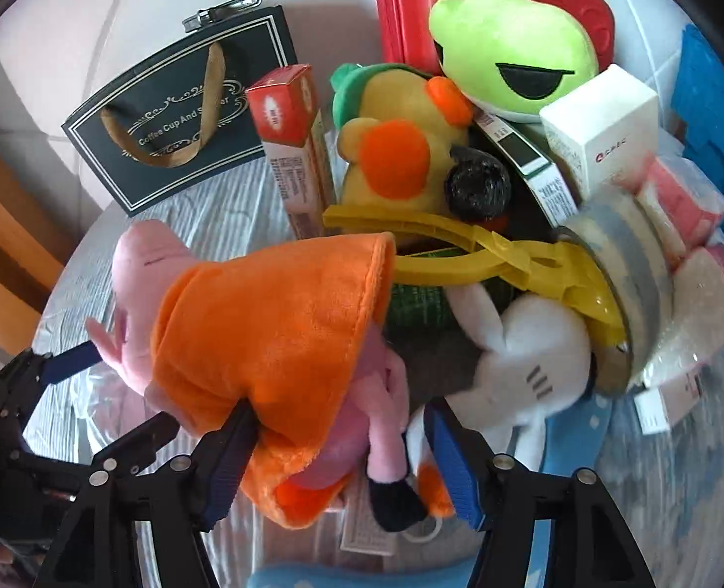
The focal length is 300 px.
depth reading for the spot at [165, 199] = 31.8cm
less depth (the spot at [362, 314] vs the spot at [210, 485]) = the spot at [210, 485]
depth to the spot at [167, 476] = 5.8cm
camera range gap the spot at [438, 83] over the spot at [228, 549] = 5.2cm
